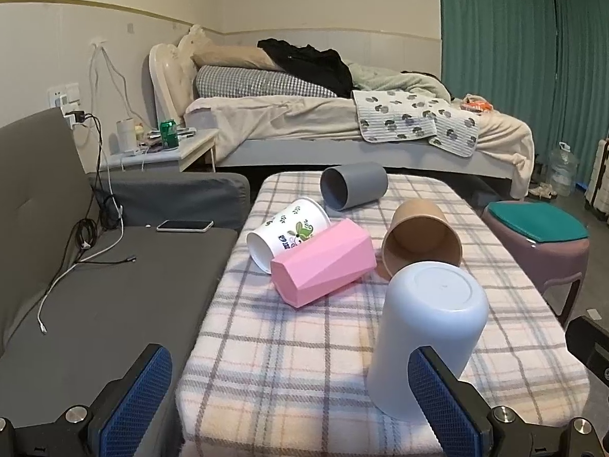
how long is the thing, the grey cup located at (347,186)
0.115 m

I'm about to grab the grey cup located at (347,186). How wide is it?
0.065 m

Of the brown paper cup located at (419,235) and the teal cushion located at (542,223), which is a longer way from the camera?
The teal cushion

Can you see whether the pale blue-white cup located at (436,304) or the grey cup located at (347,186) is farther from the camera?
The grey cup

